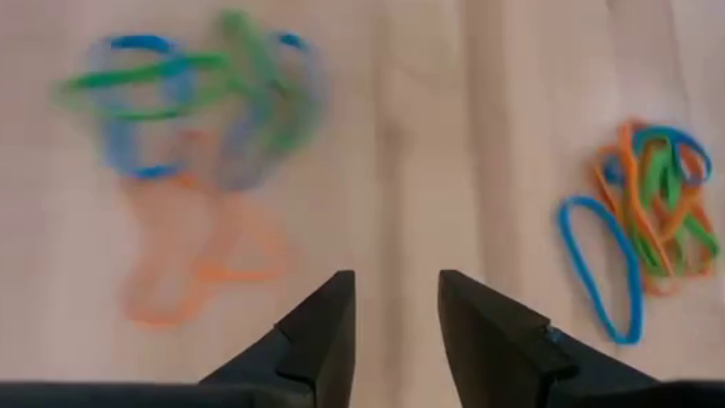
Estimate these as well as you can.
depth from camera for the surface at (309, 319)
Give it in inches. The surface at (309, 319) sits about 3.0 inches away.
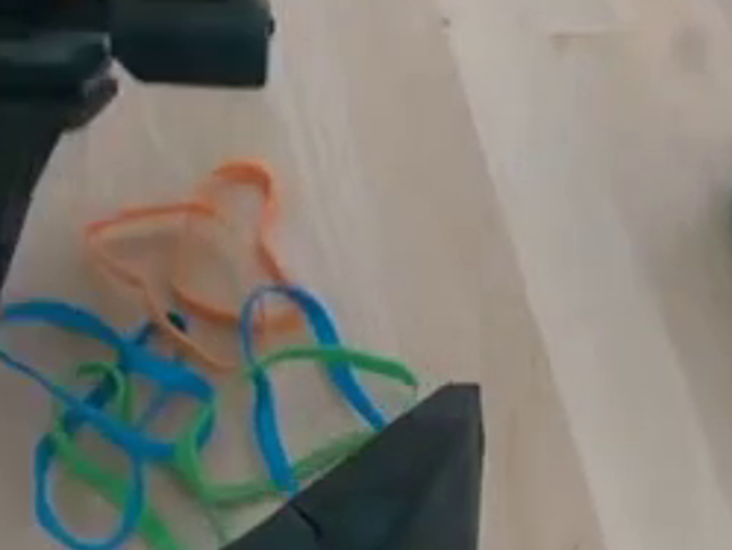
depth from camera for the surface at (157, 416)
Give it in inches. The surface at (157, 416) sits about 11.7 inches away.
